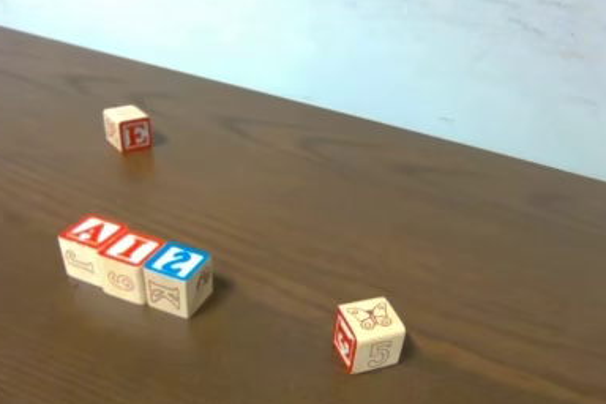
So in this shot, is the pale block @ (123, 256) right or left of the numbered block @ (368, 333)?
left
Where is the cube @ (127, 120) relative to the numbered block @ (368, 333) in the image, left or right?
left
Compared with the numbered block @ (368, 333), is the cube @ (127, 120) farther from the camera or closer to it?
farther
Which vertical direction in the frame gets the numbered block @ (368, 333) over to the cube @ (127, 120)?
up
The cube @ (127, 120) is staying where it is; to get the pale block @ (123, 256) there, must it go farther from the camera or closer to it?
farther
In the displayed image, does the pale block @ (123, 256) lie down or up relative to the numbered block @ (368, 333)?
up
